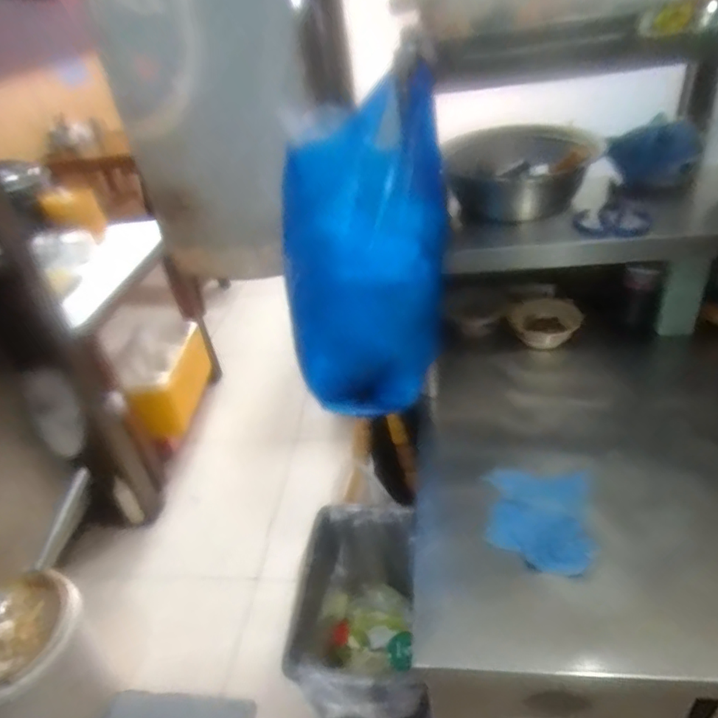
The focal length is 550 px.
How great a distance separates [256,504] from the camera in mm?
1958

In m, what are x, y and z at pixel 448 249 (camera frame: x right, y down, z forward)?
(0.146, -0.178, 0.900)

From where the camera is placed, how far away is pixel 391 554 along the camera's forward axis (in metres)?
1.248

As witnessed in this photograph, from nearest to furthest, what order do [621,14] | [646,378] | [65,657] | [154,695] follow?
[621,14] < [646,378] < [65,657] < [154,695]

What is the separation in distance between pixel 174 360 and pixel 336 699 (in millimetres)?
1545

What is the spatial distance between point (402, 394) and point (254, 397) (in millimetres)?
1657

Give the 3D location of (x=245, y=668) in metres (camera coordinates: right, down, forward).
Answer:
(-0.292, 0.798, 1.429)

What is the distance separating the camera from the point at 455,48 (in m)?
0.695

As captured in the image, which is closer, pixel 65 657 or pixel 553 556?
pixel 553 556

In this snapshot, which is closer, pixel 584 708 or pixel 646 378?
pixel 584 708

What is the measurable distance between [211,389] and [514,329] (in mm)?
1851

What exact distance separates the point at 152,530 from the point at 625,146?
1785 millimetres

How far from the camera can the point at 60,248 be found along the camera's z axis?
177.9 cm

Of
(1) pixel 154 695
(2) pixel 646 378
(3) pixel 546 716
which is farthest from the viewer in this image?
(1) pixel 154 695

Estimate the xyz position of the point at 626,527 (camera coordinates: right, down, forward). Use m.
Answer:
(0.387, 0.244, 0.800)

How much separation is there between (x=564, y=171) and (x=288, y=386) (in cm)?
174.5

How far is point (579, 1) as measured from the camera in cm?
68.0

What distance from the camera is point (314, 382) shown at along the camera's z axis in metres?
0.928

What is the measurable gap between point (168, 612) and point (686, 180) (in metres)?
1.540

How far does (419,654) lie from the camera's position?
690 millimetres

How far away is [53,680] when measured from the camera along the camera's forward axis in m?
1.185

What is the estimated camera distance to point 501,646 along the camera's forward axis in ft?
2.250

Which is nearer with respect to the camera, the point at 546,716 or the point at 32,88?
the point at 546,716
